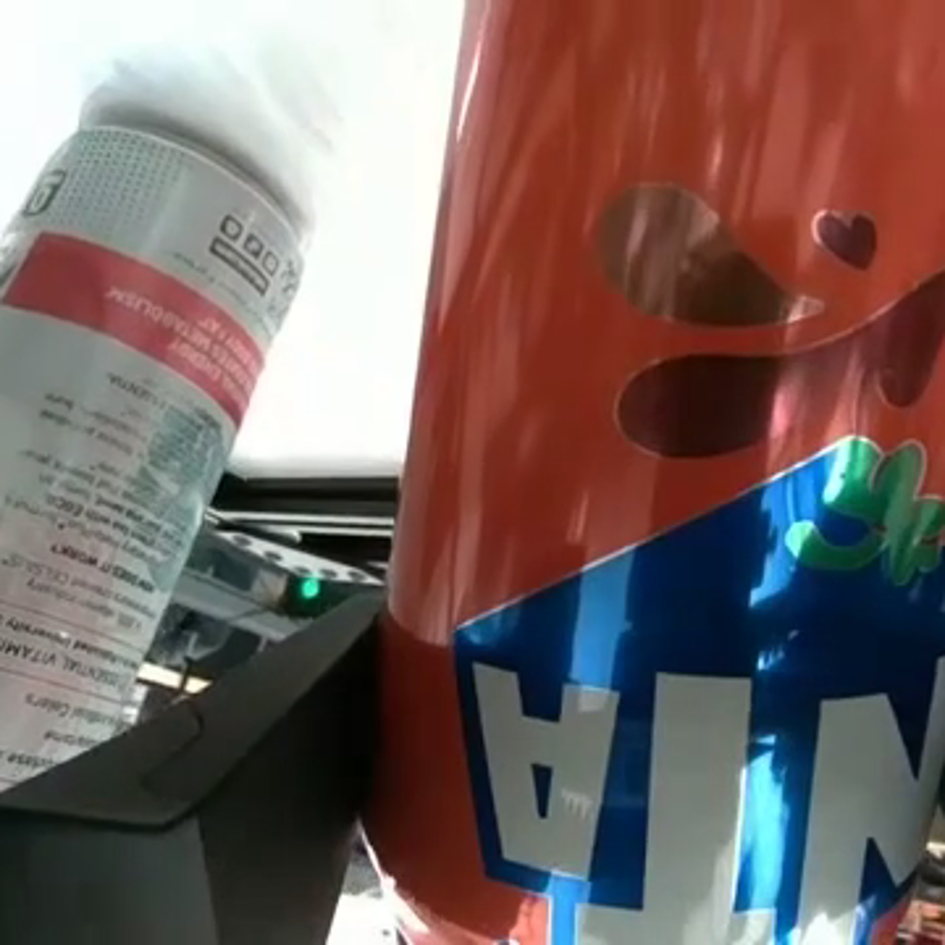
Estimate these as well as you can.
Question: If the end effector should aim straight at the white can seen at 72,447, what in-plane move is needed?
Answer: Left: 0.095 m, up: 0.010 m.

Question: Forward distance along the gripper's pointing direction, fingertips to the white can seen at 72,447?
Answer: About 0.047 m.

